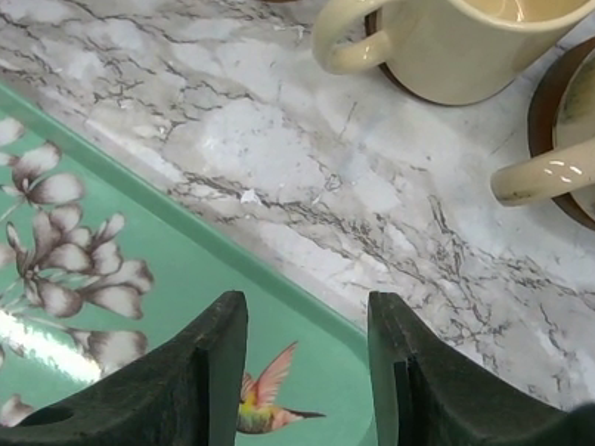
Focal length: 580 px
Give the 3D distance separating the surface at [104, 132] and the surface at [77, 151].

1.8 centimetres

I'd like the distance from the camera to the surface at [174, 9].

30.6 centimetres

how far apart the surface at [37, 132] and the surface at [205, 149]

8.3 centimetres

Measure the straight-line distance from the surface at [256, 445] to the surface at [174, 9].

22.5 centimetres

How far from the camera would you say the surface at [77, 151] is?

29.1 centimetres

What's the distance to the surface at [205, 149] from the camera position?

30.1 centimetres

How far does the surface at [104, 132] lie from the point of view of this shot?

30.2 centimetres

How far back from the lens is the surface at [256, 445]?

28.6 centimetres

